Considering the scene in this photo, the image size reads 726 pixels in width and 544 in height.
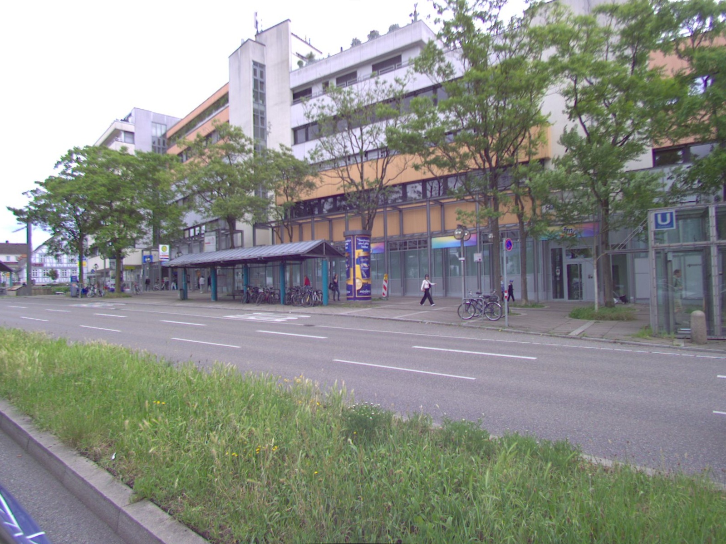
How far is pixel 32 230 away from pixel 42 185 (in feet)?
17.4

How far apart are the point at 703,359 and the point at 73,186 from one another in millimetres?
40547

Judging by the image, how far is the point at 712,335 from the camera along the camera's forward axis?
11739 millimetres

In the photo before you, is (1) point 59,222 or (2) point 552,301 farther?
(1) point 59,222

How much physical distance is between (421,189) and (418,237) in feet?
16.7

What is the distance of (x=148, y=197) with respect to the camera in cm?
3814

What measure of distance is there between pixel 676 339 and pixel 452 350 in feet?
20.1

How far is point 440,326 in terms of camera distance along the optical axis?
16986mm

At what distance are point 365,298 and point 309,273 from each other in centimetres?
1471

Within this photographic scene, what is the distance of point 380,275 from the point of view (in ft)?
115

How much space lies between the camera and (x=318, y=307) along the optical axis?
25442mm

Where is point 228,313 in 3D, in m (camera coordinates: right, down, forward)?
(-7.14, 2.15, 23.83)

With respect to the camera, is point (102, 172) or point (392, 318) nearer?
point (392, 318)

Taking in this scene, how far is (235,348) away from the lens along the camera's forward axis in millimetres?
10896

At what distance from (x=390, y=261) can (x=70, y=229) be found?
2747cm

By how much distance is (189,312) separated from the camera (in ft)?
82.3

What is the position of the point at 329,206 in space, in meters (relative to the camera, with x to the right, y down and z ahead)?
(-3.31, -6.28, 44.60)

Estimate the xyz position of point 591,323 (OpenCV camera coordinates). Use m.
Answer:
(8.21, 1.80, 16.38)

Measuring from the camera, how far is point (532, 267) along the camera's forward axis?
28.5 metres

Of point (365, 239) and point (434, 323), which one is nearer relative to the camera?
point (434, 323)

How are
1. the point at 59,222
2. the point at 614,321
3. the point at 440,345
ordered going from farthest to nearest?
the point at 59,222 → the point at 614,321 → the point at 440,345

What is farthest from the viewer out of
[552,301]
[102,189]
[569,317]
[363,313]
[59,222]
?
[59,222]

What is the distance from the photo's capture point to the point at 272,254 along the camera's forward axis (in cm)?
2629
